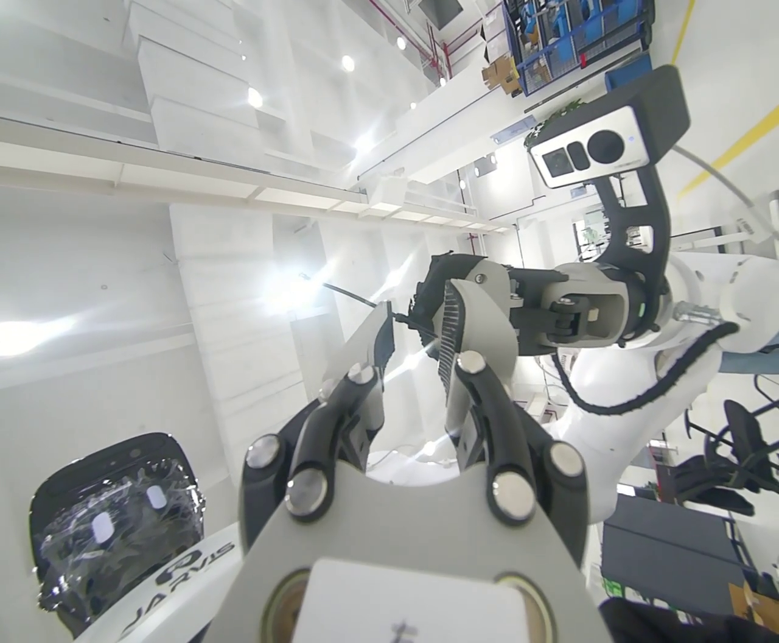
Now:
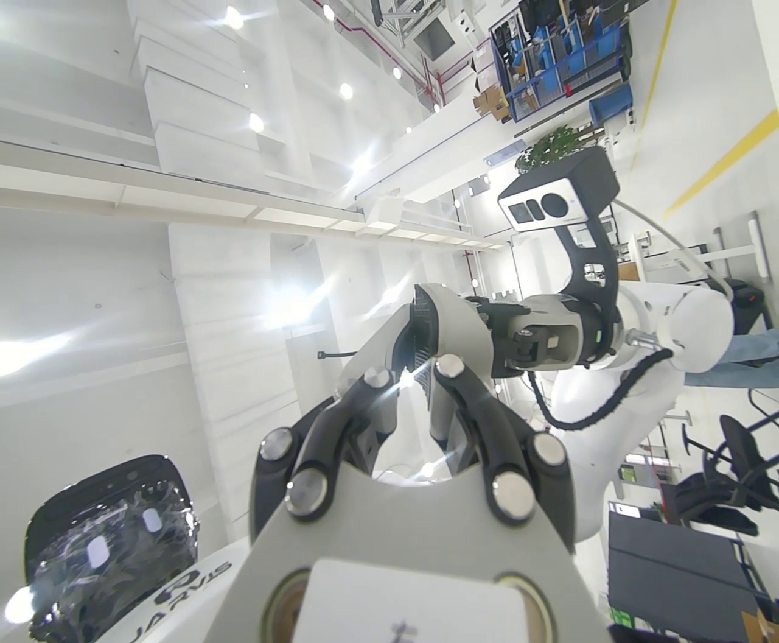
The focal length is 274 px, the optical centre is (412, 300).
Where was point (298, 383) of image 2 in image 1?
[303, 365]
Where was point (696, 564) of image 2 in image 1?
[690, 542]
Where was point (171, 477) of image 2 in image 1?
[175, 454]
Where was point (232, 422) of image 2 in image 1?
[240, 401]
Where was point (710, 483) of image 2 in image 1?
[710, 466]
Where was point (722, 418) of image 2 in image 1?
[726, 402]
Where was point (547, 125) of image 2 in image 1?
[559, 99]
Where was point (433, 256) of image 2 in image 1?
[436, 238]
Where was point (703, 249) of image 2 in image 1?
[718, 232]
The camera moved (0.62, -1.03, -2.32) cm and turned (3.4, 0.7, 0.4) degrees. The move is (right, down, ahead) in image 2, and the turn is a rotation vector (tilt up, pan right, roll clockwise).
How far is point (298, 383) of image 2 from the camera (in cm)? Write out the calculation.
Match in image 1: (303, 365)
Lens distortion: small
Without the rotation = (303, 365) rotated by (-3.4, -0.7, -0.4) degrees = (298, 384)
Parallax in y = 384 - 383 = 1 px, too small to triangulate
Estimated depth: about 480.8 cm
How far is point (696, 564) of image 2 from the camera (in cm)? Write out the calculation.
Match in image 1: (690, 542)
Lens distortion: small
Without the rotation = (690, 542) rotated by (-3.4, -0.7, -0.4) degrees = (700, 567)
Parallax in x = 700 - 696 = 4 px, too small to triangulate
Estimated depth: about 296.1 cm
